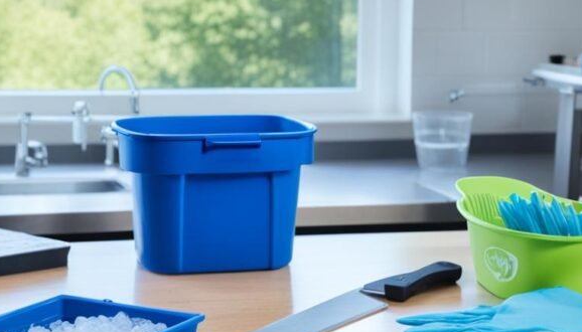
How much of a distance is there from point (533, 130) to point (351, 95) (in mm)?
561

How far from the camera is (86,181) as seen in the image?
295 centimetres

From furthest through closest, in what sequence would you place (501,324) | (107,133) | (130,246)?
(107,133), (130,246), (501,324)

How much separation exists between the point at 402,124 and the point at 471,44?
1.02 ft

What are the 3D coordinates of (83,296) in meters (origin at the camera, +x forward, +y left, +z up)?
(1.51, 0.28, -0.18)

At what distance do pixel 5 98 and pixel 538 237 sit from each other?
2.12m

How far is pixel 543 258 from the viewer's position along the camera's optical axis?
1493 mm

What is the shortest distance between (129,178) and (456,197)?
2.71 ft

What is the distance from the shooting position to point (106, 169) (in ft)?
10.0

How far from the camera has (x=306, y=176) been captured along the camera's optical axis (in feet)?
9.85

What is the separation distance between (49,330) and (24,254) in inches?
12.6

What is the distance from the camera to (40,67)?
3278mm

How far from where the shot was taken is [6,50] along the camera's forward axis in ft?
10.7

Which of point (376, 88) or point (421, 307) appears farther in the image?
point (376, 88)

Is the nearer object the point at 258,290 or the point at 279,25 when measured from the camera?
the point at 258,290

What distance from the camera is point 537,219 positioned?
1.52 meters

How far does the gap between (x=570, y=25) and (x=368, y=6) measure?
61cm

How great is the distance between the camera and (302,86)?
3.48m

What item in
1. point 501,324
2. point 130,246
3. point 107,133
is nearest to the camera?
point 501,324

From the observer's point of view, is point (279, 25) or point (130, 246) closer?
point (130, 246)

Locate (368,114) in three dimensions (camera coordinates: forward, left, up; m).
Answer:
(3.47, -0.24, 0.16)

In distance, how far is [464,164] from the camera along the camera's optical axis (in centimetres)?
318

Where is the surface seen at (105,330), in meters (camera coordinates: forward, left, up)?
(1.30, 0.22, -0.19)
